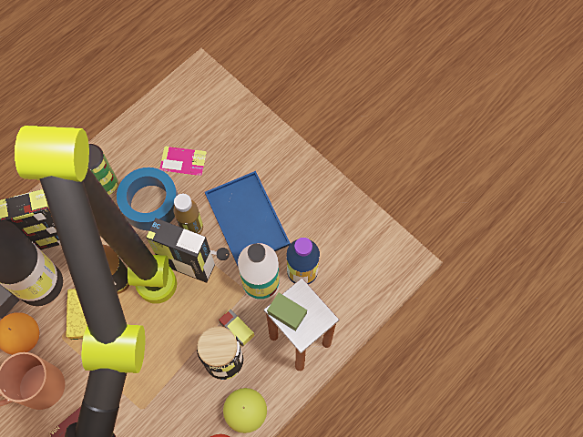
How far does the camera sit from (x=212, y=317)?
4.716 ft

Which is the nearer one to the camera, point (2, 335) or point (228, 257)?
point (2, 335)

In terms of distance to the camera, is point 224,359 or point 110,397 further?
point 224,359

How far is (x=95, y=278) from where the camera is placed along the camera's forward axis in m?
0.86

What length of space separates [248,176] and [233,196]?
50 millimetres

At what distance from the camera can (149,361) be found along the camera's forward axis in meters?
1.41

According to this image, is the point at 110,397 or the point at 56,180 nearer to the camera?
the point at 56,180

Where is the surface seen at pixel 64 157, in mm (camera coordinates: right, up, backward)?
(-236, 64, -801)

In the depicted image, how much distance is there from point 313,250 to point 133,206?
15.57 inches

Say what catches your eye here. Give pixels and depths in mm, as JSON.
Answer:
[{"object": "tray", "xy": [246, 215], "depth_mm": 1505}, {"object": "box", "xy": [237, 327], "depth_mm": 1401}]

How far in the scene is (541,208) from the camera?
2448 mm

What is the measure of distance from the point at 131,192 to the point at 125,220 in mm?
432

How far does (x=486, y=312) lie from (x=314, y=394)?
1.09 metres

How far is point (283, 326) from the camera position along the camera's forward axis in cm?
122.5

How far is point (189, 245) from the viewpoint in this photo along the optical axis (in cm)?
131.0

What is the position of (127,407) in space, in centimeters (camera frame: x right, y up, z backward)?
(-29.3, -33.9, -138.1)

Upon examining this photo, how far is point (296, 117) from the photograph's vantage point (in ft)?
8.40

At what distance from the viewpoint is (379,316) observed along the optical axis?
4.718ft
